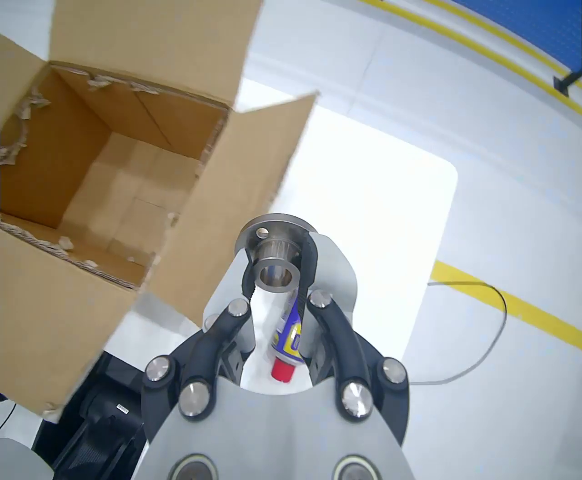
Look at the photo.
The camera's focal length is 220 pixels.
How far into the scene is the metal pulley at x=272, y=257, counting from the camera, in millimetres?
126
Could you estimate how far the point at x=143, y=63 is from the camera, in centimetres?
26.6
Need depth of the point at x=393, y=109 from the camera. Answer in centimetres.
121.2
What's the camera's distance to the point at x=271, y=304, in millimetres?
381
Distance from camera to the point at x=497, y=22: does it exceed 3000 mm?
No
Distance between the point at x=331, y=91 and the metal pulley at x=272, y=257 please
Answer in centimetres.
139.4
